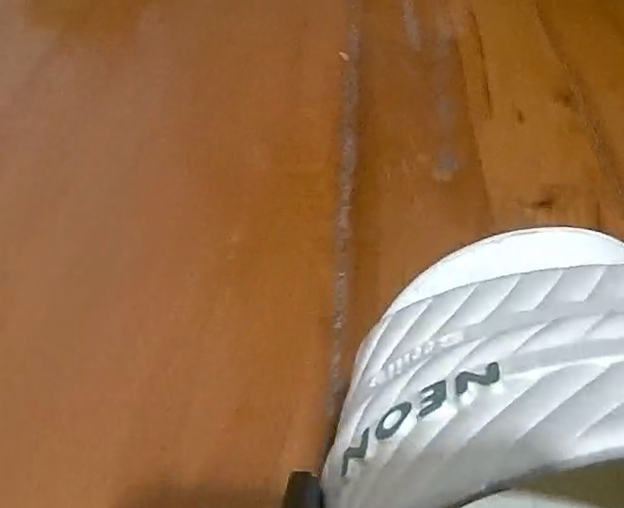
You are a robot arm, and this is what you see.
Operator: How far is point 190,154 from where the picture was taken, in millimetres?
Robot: It's about 363 millimetres away.
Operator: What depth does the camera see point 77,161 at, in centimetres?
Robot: The depth is 36.0 centimetres.
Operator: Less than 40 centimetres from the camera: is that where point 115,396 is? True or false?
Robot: True.
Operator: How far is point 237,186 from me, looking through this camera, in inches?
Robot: It's 13.5 inches away.
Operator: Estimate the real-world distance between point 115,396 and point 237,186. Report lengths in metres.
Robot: They're about 0.129 metres apart.
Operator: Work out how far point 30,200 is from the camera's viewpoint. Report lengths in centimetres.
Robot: It's roughly 33.9 centimetres from the lens.
